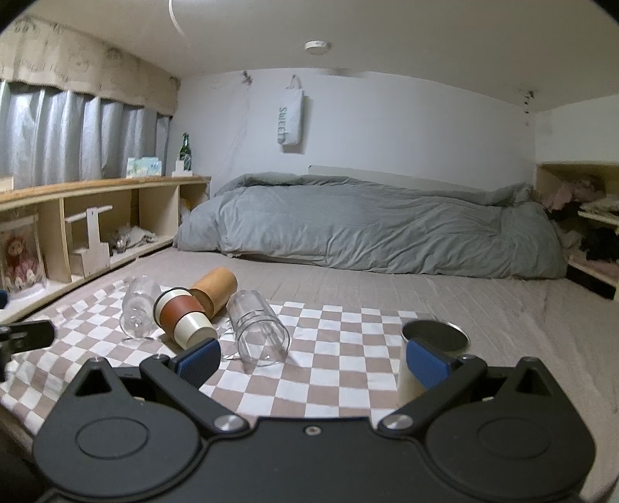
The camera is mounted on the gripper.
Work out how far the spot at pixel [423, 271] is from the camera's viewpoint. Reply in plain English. The z-distance from the camera to the spot at pixel [423, 271] is 112.5 cm.
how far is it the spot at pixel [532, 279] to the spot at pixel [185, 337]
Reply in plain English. A string stretched from the spot at pixel [532, 279] to the spot at pixel [185, 337] would measure 136.5 cm.
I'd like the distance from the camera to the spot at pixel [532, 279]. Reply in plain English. In this image, the depth of the spot at pixel [532, 279] is roughly 105.7 cm.
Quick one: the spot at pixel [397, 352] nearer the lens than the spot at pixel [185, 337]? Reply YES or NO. NO.
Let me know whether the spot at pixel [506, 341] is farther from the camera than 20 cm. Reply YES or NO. YES.
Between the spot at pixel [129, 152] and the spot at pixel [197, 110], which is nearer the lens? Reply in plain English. Of the two, the spot at pixel [197, 110] and the spot at pixel [129, 152], the one nearest the camera is the spot at pixel [129, 152].
